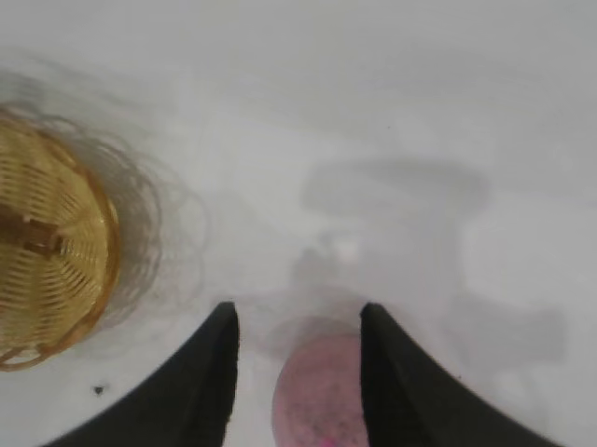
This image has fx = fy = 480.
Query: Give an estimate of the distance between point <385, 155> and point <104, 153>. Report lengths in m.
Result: roughly 0.163 m
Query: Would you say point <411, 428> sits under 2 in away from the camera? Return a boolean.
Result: False
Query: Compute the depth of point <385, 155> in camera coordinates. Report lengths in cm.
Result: Around 24.9 cm.
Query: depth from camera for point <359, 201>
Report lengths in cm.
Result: I'd estimate 25.0 cm.
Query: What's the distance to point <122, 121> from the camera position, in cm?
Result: It's about 28.1 cm away.
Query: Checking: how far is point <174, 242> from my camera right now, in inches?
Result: I'd say 10.6 in.
